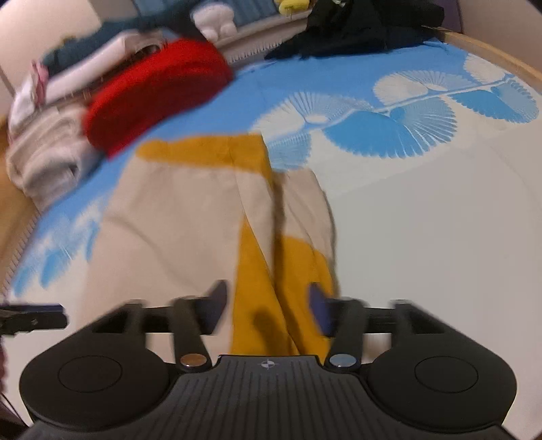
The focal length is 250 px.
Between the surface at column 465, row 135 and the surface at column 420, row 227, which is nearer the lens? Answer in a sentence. In the depth comparison of the surface at column 420, row 227 and the surface at column 465, row 135, the closer one is the surface at column 420, row 227.
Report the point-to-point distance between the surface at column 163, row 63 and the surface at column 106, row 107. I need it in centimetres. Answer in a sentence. The real-world distance between the surface at column 163, row 63 and the surface at column 106, row 107 is approximately 24.6 centimeters.
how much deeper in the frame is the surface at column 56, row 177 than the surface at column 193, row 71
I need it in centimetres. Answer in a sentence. Compared with the surface at column 193, row 71, the surface at column 56, row 177 is farther from the lens by 12.2 centimeters.
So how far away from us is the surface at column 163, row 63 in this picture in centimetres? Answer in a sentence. The camera is separated from the surface at column 163, row 63 by 63.6 centimeters.
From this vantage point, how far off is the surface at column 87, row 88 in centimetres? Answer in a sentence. The distance between the camera and the surface at column 87, row 88 comes out to 67.3 centimeters.
